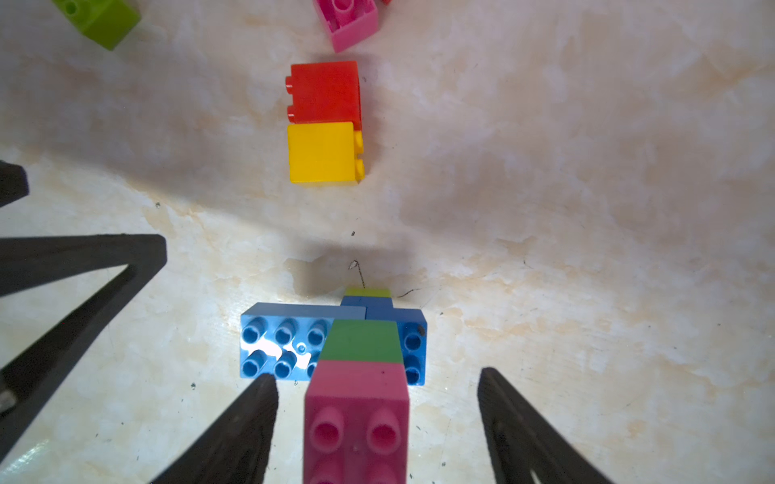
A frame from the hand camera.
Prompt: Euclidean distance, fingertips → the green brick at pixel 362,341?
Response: Approx. 2.2 cm.

